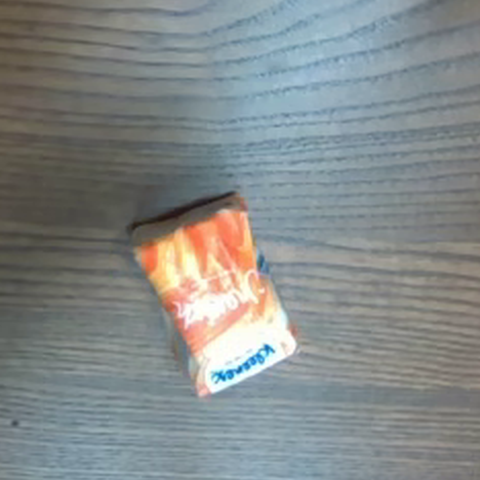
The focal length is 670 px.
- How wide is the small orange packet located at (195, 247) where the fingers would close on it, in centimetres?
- Approximately 4.4 cm
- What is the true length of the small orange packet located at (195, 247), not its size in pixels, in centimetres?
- Approximately 7.6 cm
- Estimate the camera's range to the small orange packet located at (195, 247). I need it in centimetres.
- Approximately 27.5 cm
